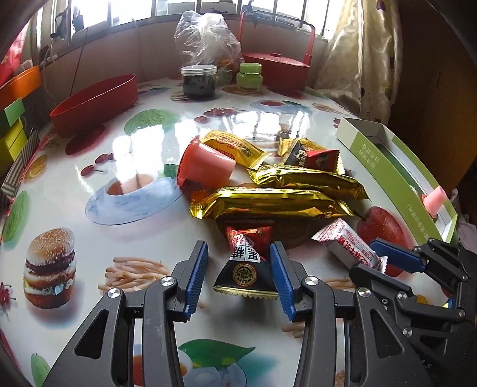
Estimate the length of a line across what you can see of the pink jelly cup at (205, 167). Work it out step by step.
Real size ≈ 4.2 cm
Opposite edges: (181, 158), (230, 176)
Apparent size = √((230 − 181)² + (176 − 158)²) = 52 px
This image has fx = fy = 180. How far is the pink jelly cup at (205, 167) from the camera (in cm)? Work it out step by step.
Distance = focal length × real size / apparent size = 180 × 4.2 / 52 = 14.5 cm
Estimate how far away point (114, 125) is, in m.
0.236
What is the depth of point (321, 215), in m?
0.136
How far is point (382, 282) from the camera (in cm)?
8.6
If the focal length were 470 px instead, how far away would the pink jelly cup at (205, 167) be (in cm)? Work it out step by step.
Distance = focal length × real size / apparent size = 470 × 4.2 / 52 = 38.0 cm
